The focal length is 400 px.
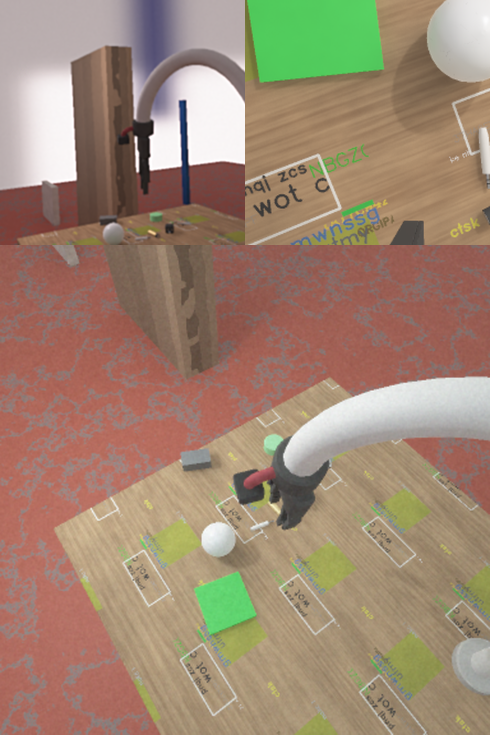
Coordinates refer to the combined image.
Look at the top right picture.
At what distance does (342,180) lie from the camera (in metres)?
0.331

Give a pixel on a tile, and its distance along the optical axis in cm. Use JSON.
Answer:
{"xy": [312, 15], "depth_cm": 31.2}

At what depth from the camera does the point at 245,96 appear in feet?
1.066

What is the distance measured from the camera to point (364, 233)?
33.5cm

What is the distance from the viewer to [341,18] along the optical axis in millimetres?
312

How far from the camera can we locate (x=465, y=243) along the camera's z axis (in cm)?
33.6

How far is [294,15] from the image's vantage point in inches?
12.28

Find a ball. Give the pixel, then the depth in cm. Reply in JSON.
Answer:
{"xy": [471, 36], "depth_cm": 25.5}

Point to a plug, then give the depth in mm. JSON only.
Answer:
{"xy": [484, 155], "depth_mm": 320}
